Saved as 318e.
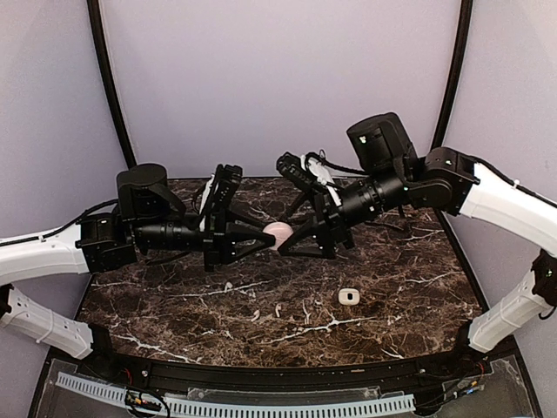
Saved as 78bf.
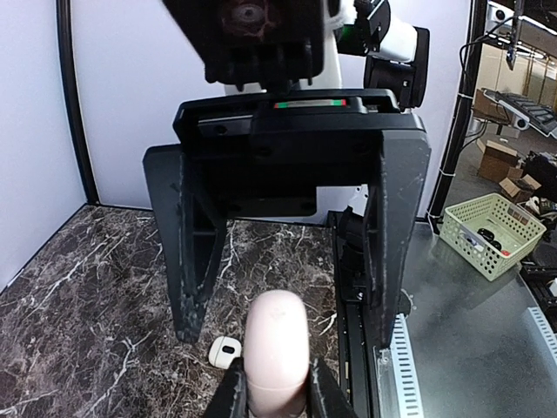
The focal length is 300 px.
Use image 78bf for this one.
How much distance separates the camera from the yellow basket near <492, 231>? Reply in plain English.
The distance between the camera and the yellow basket near <492, 231> comes out to 70.8 centimetres.
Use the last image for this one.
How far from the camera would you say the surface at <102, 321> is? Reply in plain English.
The camera is separated from the surface at <102, 321> by 45.3 centimetres.
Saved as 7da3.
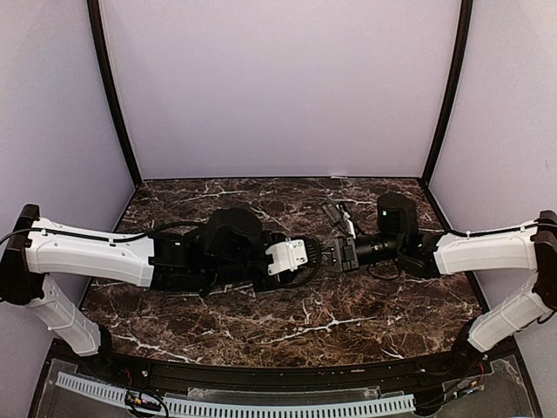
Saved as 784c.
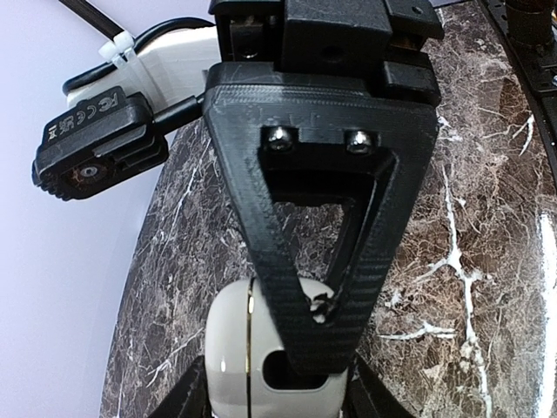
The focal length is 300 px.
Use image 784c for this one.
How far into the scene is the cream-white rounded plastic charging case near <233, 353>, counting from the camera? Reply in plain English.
The estimated depth of the cream-white rounded plastic charging case near <233, 353> from the camera is 7.7 centimetres.
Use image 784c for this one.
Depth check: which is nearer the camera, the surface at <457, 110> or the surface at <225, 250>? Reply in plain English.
Comparing the surface at <457, 110> with the surface at <225, 250>, the nearer to the camera is the surface at <457, 110>.
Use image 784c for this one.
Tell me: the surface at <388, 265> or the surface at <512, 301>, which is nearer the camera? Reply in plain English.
Weighing the surface at <388, 265> against the surface at <512, 301> for camera distance, the nearer is the surface at <388, 265>.
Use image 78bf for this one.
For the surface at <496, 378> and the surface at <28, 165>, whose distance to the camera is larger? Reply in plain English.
For the surface at <496, 378> versus the surface at <28, 165>, the deeper object is the surface at <28, 165>.
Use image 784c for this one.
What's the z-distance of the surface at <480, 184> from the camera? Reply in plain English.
The estimated depth of the surface at <480, 184> from the camera is 24.4 centimetres.
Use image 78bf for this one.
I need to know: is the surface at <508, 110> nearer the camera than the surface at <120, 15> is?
yes
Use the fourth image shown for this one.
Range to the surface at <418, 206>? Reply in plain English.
The depth of the surface at <418, 206> is 28.0 centimetres.
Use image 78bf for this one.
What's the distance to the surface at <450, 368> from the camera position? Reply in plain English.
The z-distance from the camera to the surface at <450, 368> is 38.7 centimetres.
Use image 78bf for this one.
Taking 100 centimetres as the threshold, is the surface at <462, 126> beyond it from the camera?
no
